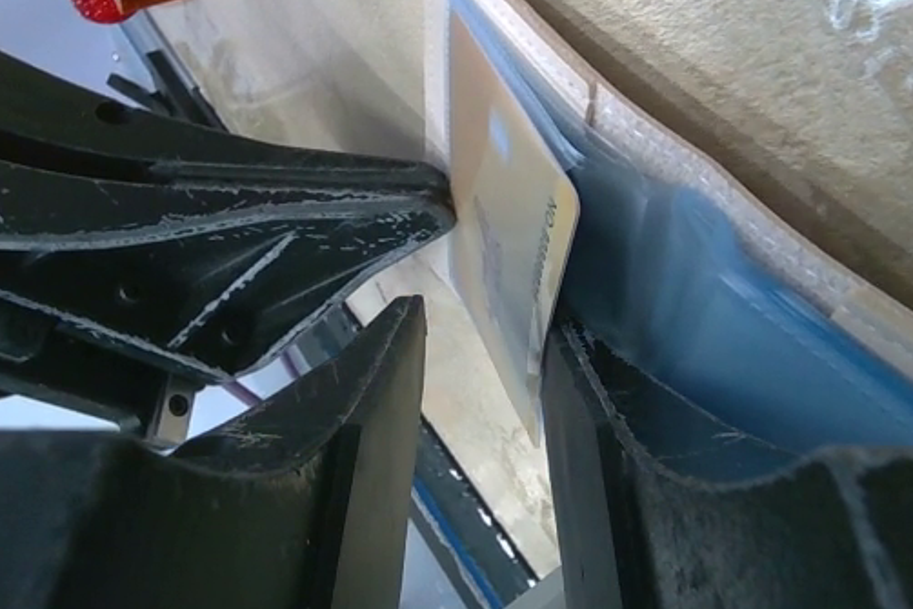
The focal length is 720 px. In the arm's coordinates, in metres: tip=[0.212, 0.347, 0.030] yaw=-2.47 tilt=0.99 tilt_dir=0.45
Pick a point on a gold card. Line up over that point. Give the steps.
Gold card: at (515, 202)
Going straight down, the gripper lands at: (509, 293)
Offset right in the image ≈ 0.000 m
Offset up in the image ≈ 0.024 m
Image right, in the arm's axes = (cos(yaw), sin(yaw)) = (cos(-2.47), sin(-2.47)) = (-0.783, -0.622)
Image up, in the arm's axes = (-sin(yaw), cos(yaw)) = (0.622, -0.783)
Move = offset right · image right + offset up · image up = 0.000 · (-0.783, -0.622) + 0.024 · (0.622, -0.783) = (0.015, -0.019) m
Target = tip + move = (0.212, 0.347) + (0.015, -0.019) = (0.227, 0.328) m
Distance to move = √(0.015² + (-0.019)²) = 0.024 m
Lined up before the move (within 0.02 m)? 0.024 ≥ 0.02, so no
